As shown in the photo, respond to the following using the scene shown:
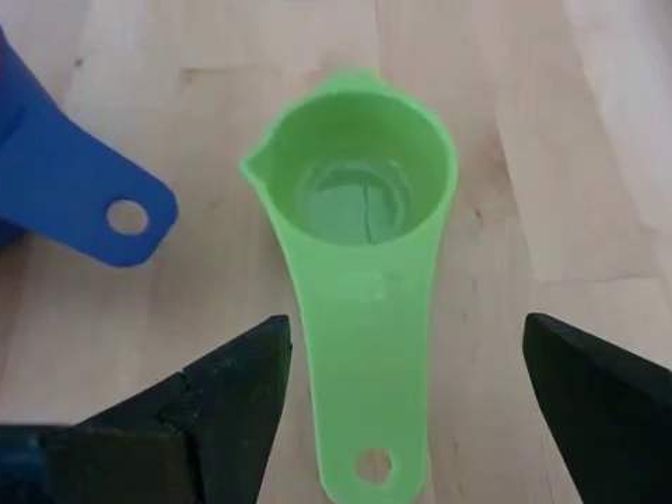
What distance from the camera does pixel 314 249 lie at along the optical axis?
13.7 centimetres

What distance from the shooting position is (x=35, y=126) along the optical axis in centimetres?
13.4

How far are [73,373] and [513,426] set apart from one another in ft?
0.480

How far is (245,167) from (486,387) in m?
0.107

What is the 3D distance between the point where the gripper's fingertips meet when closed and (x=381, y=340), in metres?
0.021

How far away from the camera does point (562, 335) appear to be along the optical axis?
8.8 cm

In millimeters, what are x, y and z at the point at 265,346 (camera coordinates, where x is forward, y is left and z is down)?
(86, 13, 18)

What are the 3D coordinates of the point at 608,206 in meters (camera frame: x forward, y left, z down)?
(0.175, -0.109, -0.018)

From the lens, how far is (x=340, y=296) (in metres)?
0.132

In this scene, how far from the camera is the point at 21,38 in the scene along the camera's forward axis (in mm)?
221

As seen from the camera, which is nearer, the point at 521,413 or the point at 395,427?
the point at 395,427

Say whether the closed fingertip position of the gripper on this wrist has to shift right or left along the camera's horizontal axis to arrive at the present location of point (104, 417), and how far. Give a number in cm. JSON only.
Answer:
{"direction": "left", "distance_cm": 4.7}

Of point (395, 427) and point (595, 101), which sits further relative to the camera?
point (595, 101)

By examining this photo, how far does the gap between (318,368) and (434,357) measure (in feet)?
0.155

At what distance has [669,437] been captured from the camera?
59 mm

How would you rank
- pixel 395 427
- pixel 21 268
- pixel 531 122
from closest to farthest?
pixel 395 427
pixel 21 268
pixel 531 122

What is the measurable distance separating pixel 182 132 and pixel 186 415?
159 millimetres

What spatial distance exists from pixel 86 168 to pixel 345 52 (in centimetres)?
13.0

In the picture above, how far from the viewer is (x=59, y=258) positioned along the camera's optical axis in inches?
6.83

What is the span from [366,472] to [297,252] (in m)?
0.064

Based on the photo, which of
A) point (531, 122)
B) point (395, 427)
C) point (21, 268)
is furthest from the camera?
point (531, 122)

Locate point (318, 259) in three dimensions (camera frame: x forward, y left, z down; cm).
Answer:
(13.6, 0.5, 0.2)

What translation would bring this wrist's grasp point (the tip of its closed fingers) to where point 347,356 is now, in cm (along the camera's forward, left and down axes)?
(1.9, 1.3, 1.0)

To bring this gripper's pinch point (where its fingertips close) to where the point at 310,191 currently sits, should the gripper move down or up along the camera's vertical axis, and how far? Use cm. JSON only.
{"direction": "up", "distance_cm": 4.3}

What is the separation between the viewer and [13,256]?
0.571 ft

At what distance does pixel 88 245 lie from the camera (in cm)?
12.9

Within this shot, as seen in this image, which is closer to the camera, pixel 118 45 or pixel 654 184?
pixel 654 184
